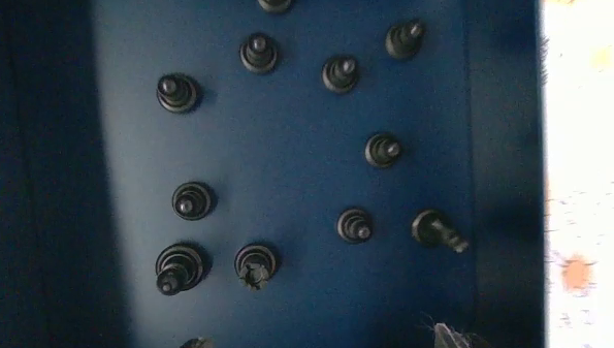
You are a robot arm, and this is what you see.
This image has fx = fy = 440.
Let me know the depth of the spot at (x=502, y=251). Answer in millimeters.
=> That's 174 mm.
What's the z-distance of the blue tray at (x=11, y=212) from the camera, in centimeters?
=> It's 16.2 cm away.
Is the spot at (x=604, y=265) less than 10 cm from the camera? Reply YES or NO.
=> NO
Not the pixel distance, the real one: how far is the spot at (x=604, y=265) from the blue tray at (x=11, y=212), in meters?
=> approx 0.259 m
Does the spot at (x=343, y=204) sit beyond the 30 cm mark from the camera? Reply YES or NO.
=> NO
